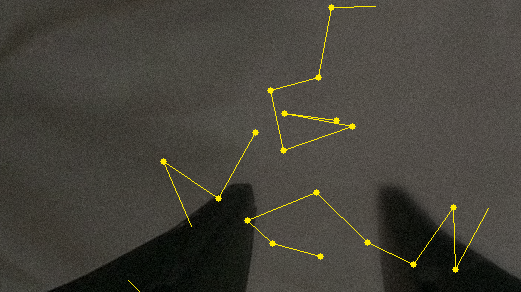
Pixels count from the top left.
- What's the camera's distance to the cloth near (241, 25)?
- It's roughly 22.2 cm from the lens.
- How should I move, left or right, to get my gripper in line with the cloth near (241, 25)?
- Left, as far as I can tell.
